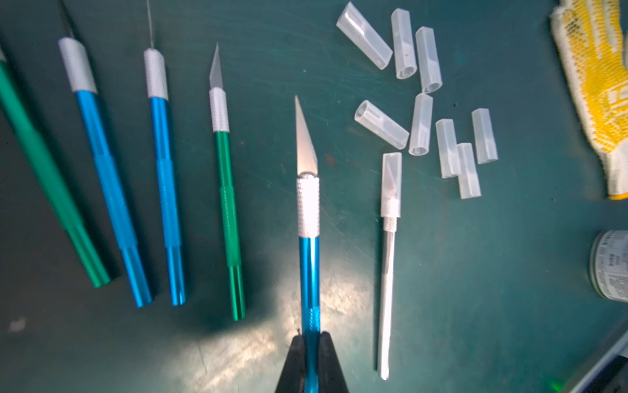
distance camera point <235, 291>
It's roughly 11.7cm from the lens.

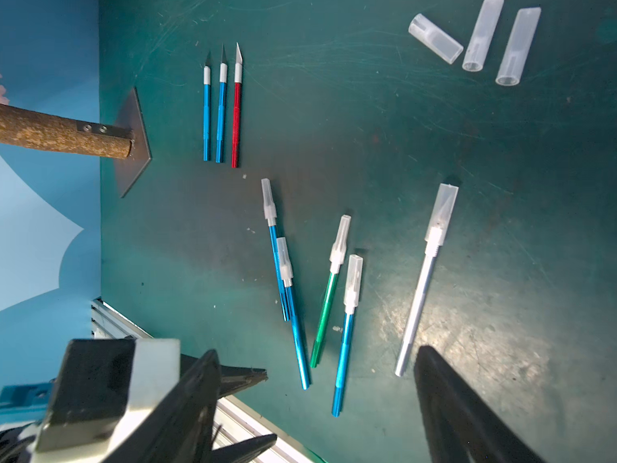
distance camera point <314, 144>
It's roughly 25.7cm from the lens.

